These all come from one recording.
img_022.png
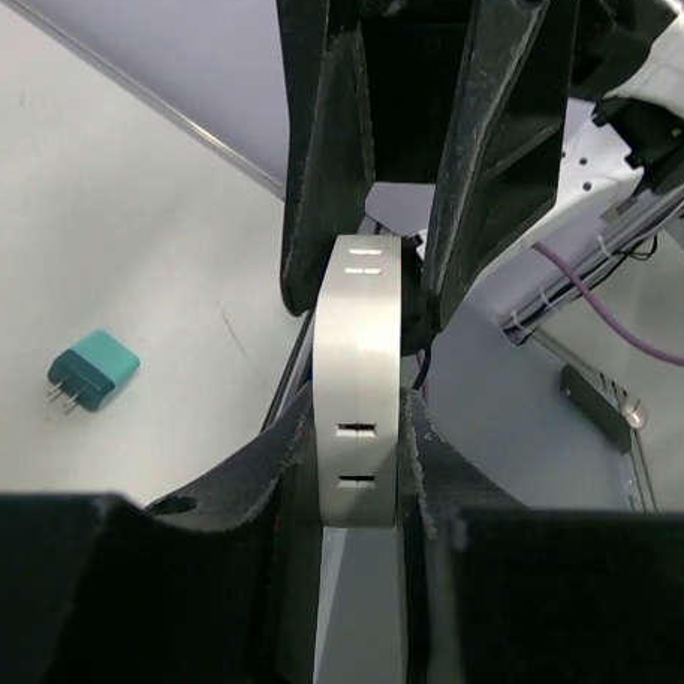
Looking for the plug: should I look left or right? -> Left.
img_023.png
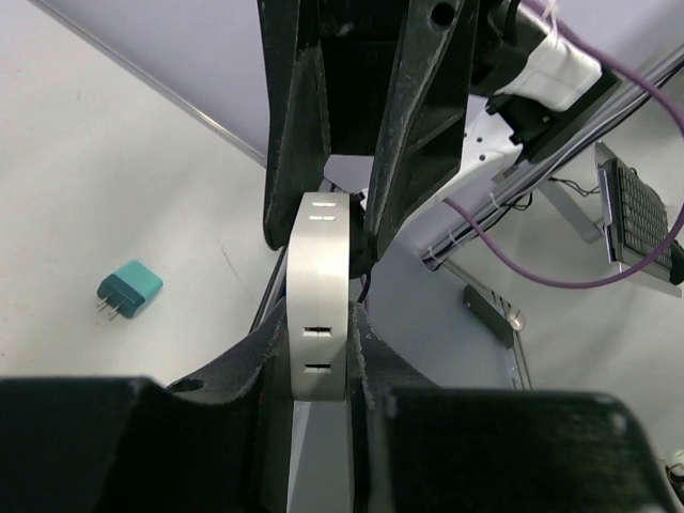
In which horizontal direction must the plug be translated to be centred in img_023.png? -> Right.
